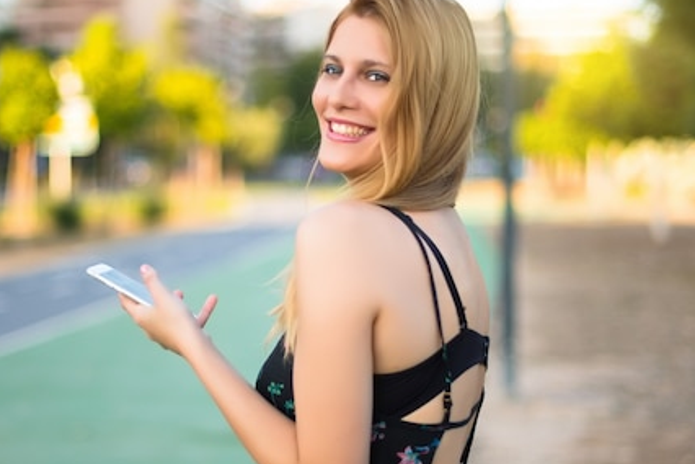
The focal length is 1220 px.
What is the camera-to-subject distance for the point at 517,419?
851 cm

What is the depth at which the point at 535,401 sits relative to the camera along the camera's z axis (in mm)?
9160

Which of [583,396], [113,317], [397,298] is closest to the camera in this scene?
[397,298]

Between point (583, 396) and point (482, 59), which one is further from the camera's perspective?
point (583, 396)

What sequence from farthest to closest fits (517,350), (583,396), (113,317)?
(113,317), (517,350), (583,396)

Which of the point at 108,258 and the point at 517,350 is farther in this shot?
the point at 108,258

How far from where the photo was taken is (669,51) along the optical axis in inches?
351

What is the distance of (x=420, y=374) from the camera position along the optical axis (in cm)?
158

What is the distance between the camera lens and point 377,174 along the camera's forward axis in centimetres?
168

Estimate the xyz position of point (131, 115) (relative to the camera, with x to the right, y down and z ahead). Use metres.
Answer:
(-6.67, -3.60, 37.75)

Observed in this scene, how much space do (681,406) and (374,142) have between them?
753 centimetres

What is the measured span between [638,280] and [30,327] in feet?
33.0

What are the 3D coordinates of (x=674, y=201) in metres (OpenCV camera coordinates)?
(13.03, -1.20, 49.02)

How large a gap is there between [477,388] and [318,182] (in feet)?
1.74

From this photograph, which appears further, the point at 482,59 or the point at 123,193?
the point at 123,193

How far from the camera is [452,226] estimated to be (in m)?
1.71

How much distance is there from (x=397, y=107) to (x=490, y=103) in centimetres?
65

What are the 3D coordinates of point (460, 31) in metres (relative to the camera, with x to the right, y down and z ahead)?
(0.15, -0.27, 1.65)

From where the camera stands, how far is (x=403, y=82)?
5.30ft

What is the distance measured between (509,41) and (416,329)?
852 cm

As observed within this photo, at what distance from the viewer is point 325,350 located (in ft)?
4.85

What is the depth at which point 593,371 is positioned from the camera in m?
10.5

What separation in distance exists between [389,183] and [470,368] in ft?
0.89
